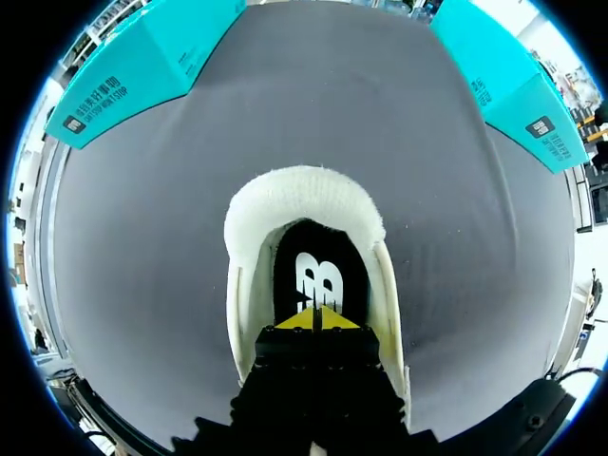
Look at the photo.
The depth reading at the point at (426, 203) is 0.167 m.
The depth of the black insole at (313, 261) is 0.117 m.
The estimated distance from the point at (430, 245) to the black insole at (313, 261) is 0.117 m.
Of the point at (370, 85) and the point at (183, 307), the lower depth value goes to the point at (183, 307).
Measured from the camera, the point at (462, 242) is 0.168 m away.
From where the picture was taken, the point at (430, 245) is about 0.165 m away.
